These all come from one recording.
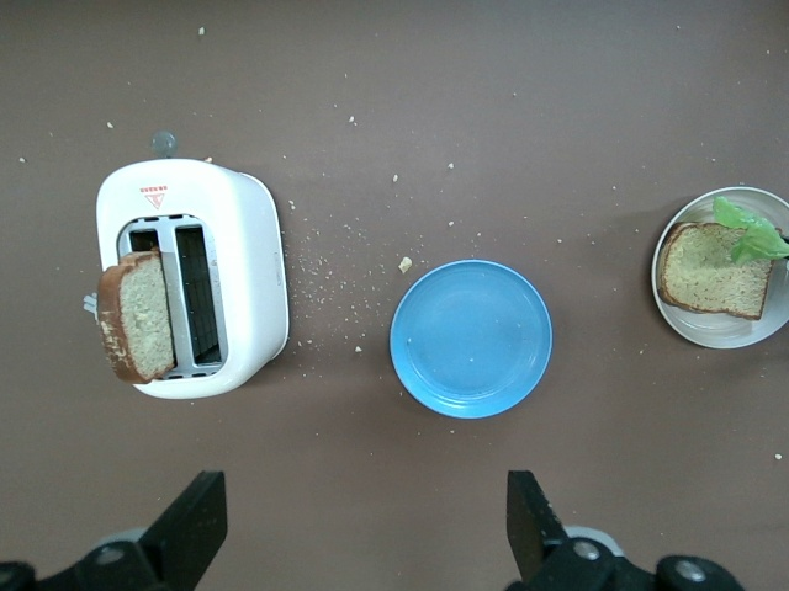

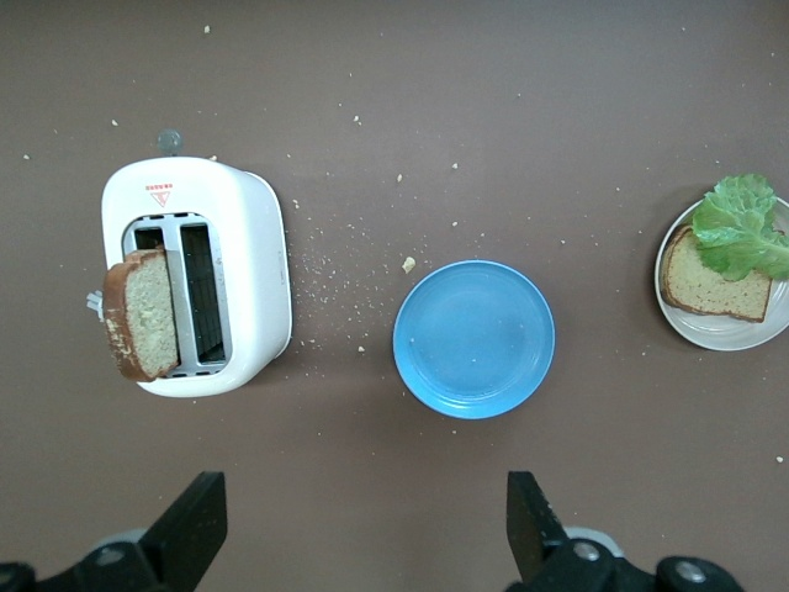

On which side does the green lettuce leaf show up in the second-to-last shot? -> right
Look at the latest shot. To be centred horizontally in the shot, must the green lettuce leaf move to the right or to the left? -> left
